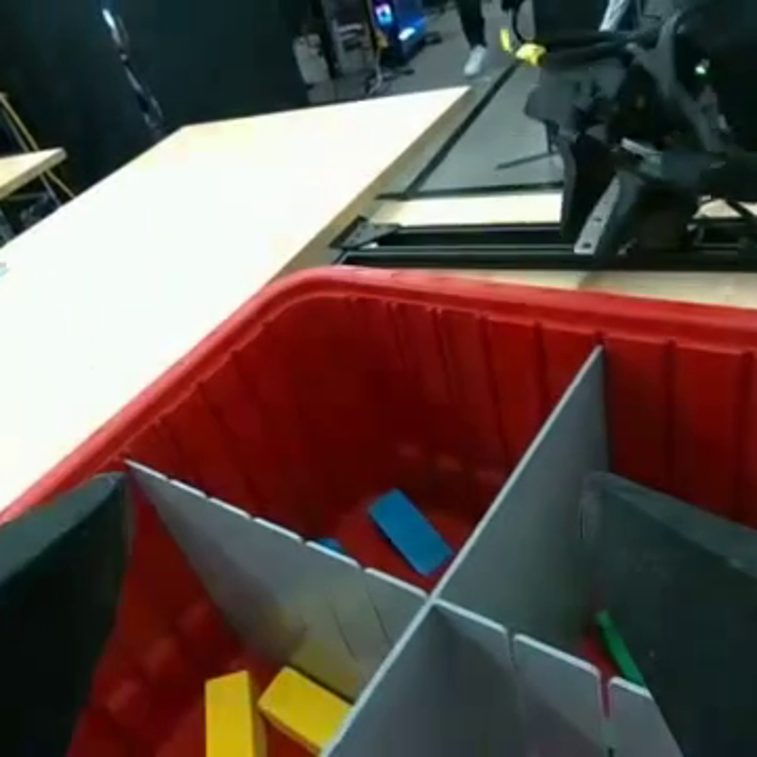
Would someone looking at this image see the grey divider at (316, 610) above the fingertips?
No.
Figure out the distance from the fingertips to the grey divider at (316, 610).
0.232 meters.
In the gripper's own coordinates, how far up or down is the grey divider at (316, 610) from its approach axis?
0.157 meters down.
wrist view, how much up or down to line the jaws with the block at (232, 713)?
0.262 meters down.
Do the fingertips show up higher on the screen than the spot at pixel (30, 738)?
Yes.
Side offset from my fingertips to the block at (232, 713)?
0.049 meters left.
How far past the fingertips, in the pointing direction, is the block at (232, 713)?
0.212 meters.
